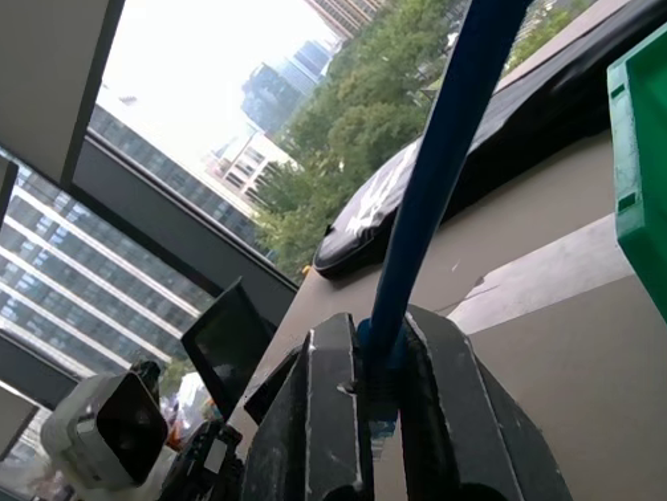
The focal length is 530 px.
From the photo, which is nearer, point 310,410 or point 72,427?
point 310,410

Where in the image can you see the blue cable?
(451, 150)

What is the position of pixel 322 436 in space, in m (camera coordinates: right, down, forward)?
(-0.001, 0.023, 0.063)

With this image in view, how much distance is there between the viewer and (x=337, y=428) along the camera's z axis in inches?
2.53

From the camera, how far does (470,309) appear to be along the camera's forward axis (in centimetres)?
37.4

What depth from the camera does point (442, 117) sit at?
6.5cm

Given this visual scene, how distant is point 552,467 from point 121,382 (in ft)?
0.697

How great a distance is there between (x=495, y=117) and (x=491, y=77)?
437mm

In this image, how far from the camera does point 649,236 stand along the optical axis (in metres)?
0.153

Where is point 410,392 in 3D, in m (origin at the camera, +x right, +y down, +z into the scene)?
(0.012, 0.022, 0.078)

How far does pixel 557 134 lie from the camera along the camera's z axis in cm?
41.1

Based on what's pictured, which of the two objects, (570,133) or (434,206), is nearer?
(434,206)

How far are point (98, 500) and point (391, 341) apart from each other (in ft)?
0.674

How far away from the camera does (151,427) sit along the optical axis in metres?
0.233

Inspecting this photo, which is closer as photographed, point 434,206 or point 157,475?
point 434,206

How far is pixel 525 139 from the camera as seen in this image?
0.429 meters

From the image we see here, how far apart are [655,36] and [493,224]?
0.210 m

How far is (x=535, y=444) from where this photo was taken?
0.213ft
